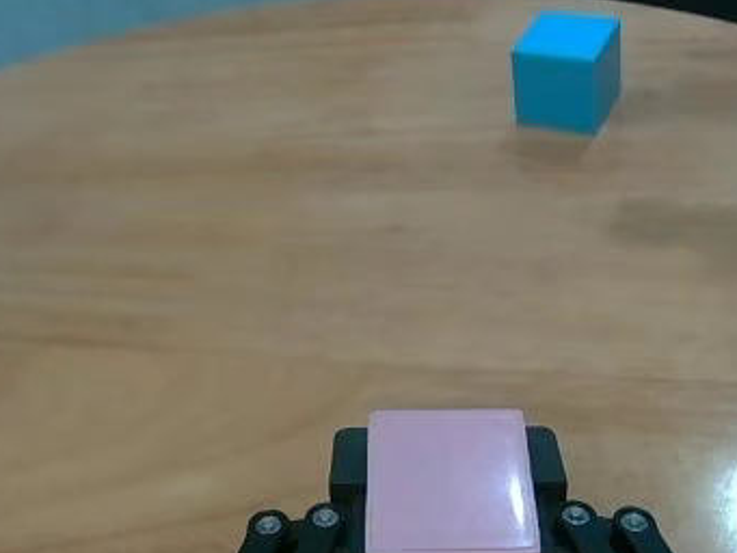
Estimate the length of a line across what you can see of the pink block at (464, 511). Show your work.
Physical size ≈ 2.9 cm
Edges: (366, 511), (534, 511)
Apparent size = 534 - 366 = 168 px
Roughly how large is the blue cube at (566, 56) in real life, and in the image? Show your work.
Physical size ≈ 4.1 cm
Edges: (566, 14), (566, 130)
Apparent size = 130 - 14 = 116 px
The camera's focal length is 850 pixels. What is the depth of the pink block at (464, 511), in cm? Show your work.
Distance from the camera = focal length × physical size / apparent size = 850 × 2.9 / 168 = 14.7 cm
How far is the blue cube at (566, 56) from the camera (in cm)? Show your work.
Distance from the camera = focal length × physical size / apparent size = 850 × 4.1 / 116 = 30.0 cm
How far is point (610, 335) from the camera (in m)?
0.226
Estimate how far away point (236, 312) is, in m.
0.258
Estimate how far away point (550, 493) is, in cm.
15.3
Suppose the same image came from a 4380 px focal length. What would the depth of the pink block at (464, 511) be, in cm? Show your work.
Distance from the camera = focal length × physical size / apparent size = 4380 × 2.9 / 168 = 75.6 cm
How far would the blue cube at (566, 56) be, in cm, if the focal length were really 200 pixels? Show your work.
Distance from the camera = focal length × physical size / apparent size = 200 × 4.1 / 116 = 7.1 cm
